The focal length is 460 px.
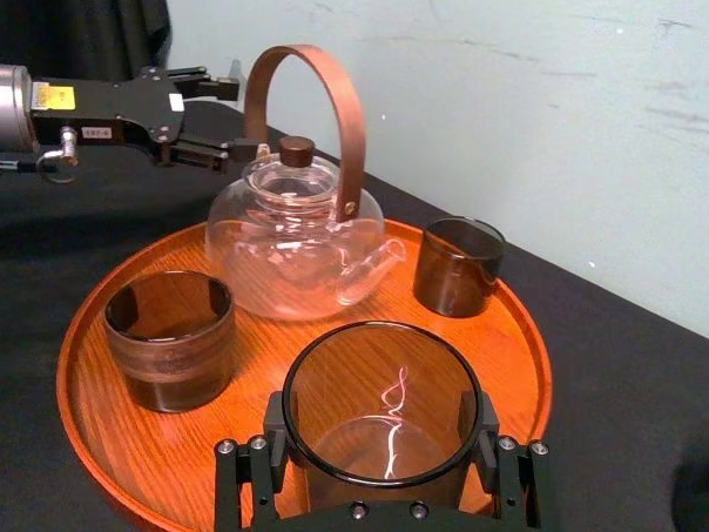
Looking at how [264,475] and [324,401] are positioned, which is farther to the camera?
[324,401]

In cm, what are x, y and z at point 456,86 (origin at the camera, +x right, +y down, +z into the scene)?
(11.1, -19.7, 50.4)

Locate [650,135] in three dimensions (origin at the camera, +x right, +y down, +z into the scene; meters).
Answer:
(0.251, -0.111, 0.384)

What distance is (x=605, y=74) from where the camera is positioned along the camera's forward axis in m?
0.395

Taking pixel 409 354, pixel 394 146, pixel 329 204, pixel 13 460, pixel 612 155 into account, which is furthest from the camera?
pixel 394 146

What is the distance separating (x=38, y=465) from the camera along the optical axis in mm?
247

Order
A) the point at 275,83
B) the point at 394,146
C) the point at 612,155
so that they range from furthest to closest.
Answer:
the point at 275,83 → the point at 394,146 → the point at 612,155

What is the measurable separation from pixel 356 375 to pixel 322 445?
1.25 inches

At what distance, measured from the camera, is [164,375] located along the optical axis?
25.1 cm

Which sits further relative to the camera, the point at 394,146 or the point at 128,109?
the point at 394,146

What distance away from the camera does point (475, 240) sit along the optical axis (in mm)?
386

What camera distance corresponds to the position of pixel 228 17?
2.536ft

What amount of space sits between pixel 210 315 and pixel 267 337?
0.048 metres

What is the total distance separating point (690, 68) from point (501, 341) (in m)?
0.257

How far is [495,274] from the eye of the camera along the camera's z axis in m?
0.363

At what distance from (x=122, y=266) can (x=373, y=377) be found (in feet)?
0.872

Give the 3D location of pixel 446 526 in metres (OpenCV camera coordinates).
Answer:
(0.024, 0.067, 0.117)

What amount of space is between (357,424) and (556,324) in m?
0.254

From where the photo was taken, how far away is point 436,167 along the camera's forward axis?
55.9cm

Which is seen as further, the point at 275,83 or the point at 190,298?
the point at 275,83

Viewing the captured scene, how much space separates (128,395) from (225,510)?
0.575 ft

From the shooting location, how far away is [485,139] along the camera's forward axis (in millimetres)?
499

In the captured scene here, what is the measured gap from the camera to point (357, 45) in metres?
0.589
